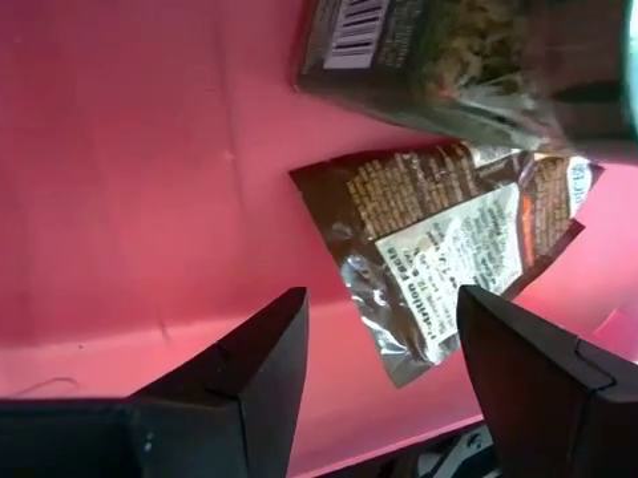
### How far from the camera would you say the brown food packet at [461, 266] is in centimetres?
~15.8 centimetres.

### How far from the camera would you say the jar at [512, 67] is in centimetres?
~6.3 centimetres.

### How far from the camera would you say the spot at [141, 197] is in centimetres?
~13.7 centimetres.

